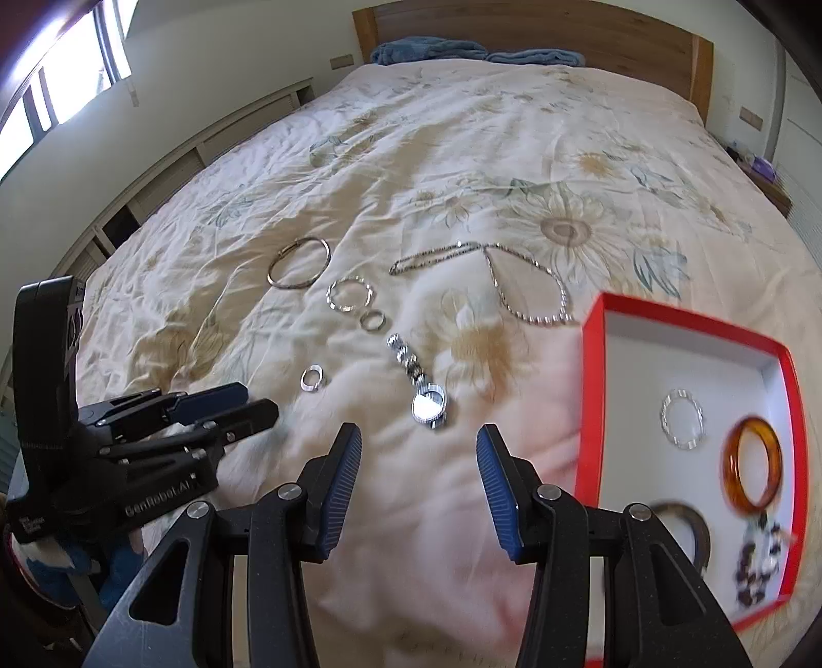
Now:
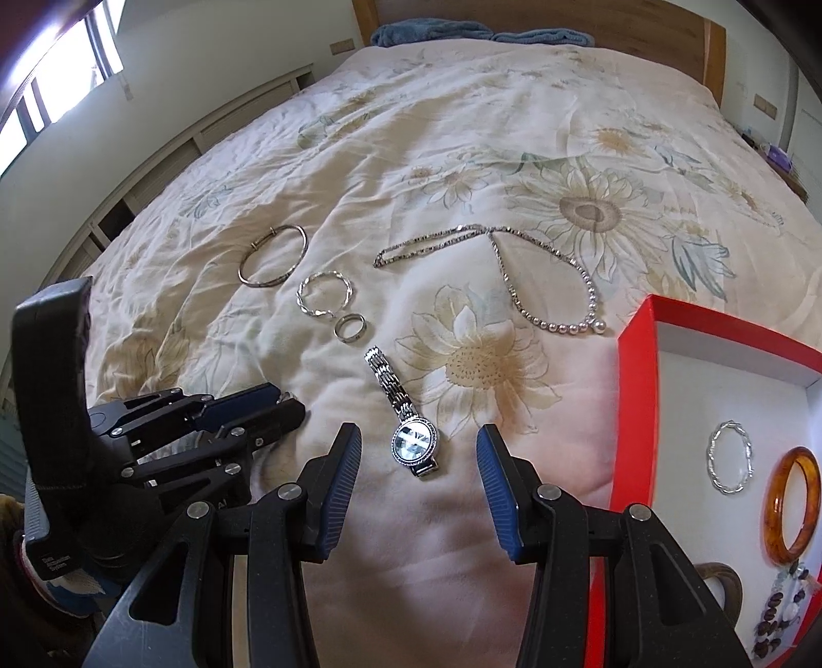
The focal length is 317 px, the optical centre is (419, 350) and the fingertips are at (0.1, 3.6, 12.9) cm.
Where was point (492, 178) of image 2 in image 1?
[485, 203]
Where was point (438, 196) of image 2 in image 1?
[441, 217]
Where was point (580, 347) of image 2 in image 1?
[553, 335]
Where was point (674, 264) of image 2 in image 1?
[634, 271]
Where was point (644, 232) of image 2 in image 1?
[610, 245]
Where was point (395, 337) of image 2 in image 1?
[410, 328]
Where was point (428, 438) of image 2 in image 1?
[440, 400]
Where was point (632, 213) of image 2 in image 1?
[601, 230]
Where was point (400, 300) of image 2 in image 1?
[412, 301]
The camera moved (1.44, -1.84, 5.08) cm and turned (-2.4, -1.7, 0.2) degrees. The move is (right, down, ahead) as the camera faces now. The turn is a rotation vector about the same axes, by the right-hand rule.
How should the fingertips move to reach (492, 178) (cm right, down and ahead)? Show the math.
Match in image 1: (485, 203)
Lens distortion: too large to triangulate
Depth ≈ 22.9 cm
Right of the camera ≈ 6.0 cm
Down from the camera ≈ -14.1 cm
Offset = (right, down, depth) - fingertips = (6.0, -14.1, 22.9) - (0.1, 3.6, 12.9) = (5.9, -17.7, 10.0) cm
Would closing now pinch that exact spot? no
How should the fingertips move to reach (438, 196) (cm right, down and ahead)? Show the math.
Match in image 1: (441, 217)
Lens distortion: small
With the camera's turn undone = (441, 217) rotated by (2.4, 1.7, -0.2) degrees = (450, 201)
Shift in x = 450 - 438 = 12 px
Pixels from centre = 450 - 419 = 31 px
Depth = (focal length · move right - pixels from centre · move ahead) / shift = (317 · 1.44 - 31 · 5.08) / 12 = (456.48 - 157.48) / 12 = 299 / 12 = 24.9 cm
Right of the camera ≈ 1.7 cm
Down from the camera ≈ -13.2 cm
Offset = (right, down, depth) - fingertips = (1.7, -13.2, 24.9) - (0.1, 3.6, 12.9) = (1.6, -16.8, 12.0) cm
Would closing now pinch that exact spot? no
